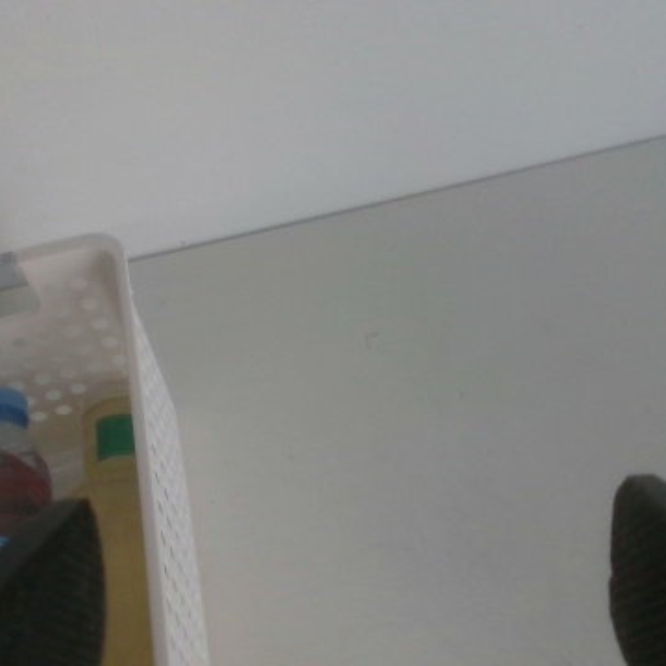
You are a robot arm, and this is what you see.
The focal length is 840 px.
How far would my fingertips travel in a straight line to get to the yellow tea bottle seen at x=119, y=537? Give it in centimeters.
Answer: 33.5 cm.
